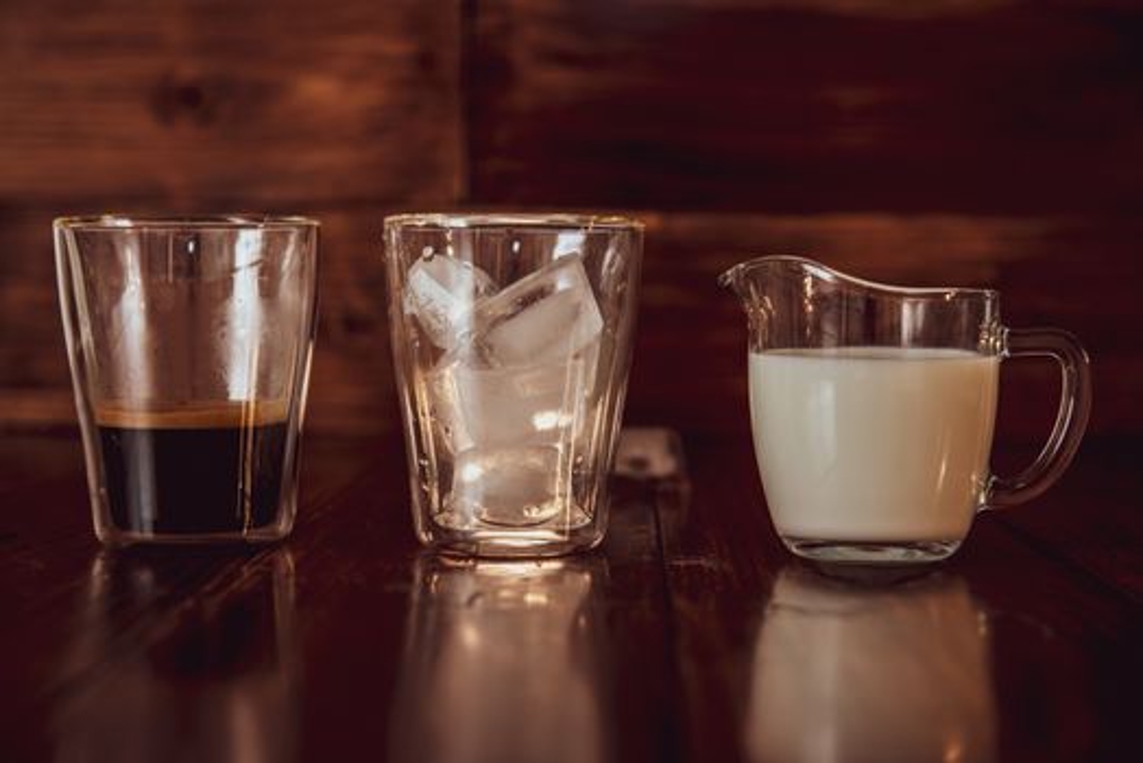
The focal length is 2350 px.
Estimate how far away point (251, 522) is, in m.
0.691
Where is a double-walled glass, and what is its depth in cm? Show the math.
Position in the image: (513, 376)
Endpoints: (509, 554), (513, 219)
Size in the image = sqrt((513 - 509)^2 + (554 - 219)^2) = 335 px
Actual size: about 9.4 cm
Depth = focal length * actual size / size in the image = 2350 * 9.4 / 335 = 65.9 cm
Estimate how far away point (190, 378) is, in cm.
67.6
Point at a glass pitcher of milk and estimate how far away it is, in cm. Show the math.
Position in the image: (886, 410)
Endpoints: (720, 280), (1052, 480)
Size in the image = sqrt((1052 - 720)^2 + (480 - 280)^2) = 388 px
Actual size: about 10.8 cm
Depth = focal length * actual size / size in the image = 2350 * 10.8 / 388 = 65.4 cm
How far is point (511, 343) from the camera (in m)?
0.653
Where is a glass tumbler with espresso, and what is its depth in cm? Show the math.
Position in the image: (190, 369)
Endpoints: (182, 221), (199, 539)
Size in the image = sqrt((199 - 182)^2 + (539 - 221)^2) = 318 px
Actual size: about 9.2 cm
Depth = focal length * actual size / size in the image = 2350 * 9.2 / 318 = 68.0 cm
